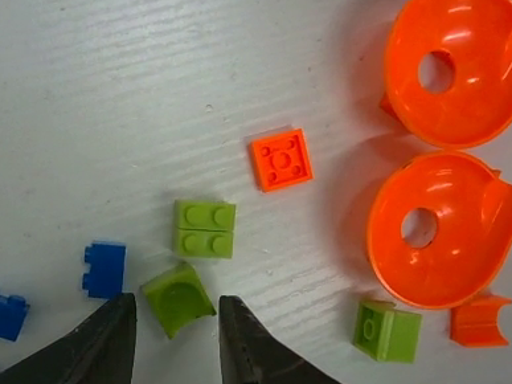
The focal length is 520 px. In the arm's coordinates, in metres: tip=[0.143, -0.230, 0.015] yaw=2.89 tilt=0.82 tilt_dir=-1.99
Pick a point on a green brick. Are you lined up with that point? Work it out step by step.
Green brick: at (176, 294)
Going straight down, the gripper lands at: (183, 304)
Offset right in the image ≈ -0.002 m
Offset up in the image ≈ 0.003 m
Image right, in the arm's axes = (cos(yaw), sin(yaw)) = (cos(2.89), sin(2.89)) = (-0.969, 0.249)
Image up, in the arm's axes = (-sin(yaw), cos(yaw)) = (-0.249, -0.969)
Move = offset right × image right + offset up × image up = -0.002 × (-0.969, 0.249) + 0.003 × (-0.249, -0.969) = (0.001, -0.003) m
New position = tip + move = (0.143, -0.230) + (0.001, -0.003) = (0.144, -0.233) m
Distance to move = √(0.001² + (-0.003)²) = 0.003 m
Lined up (within 0.02 m)? 0.003 < 0.02, so yes
